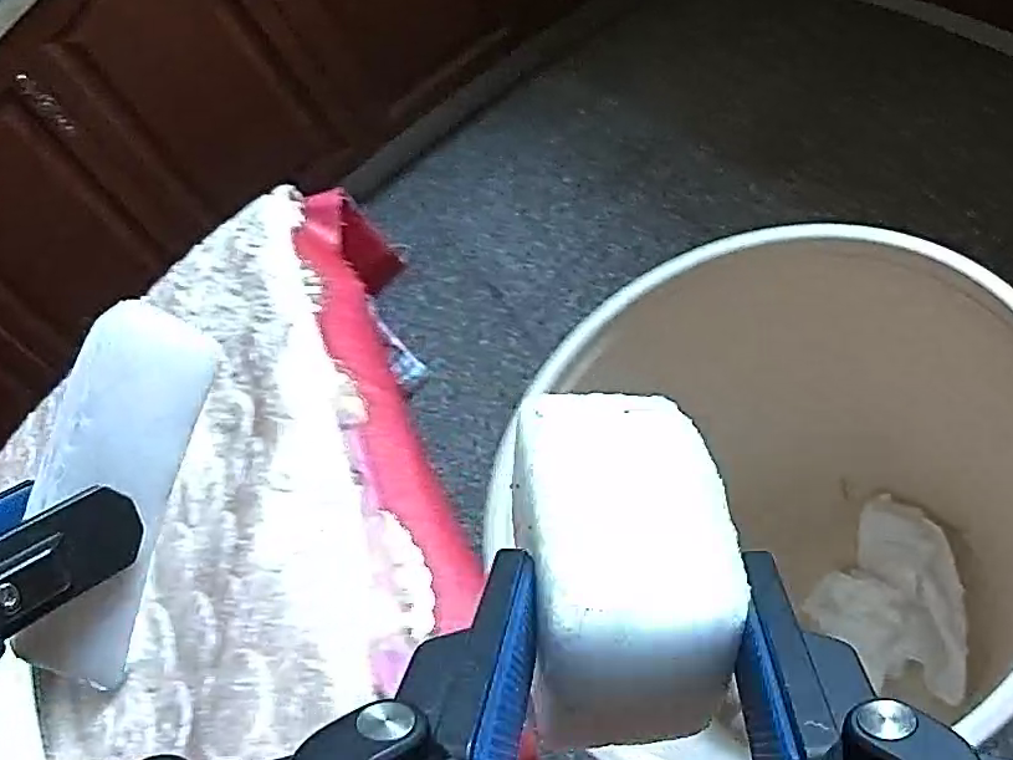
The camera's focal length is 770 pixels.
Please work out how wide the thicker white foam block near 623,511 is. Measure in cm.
Roughly 3 centimetres
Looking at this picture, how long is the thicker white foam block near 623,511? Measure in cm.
Roughly 6 centimetres
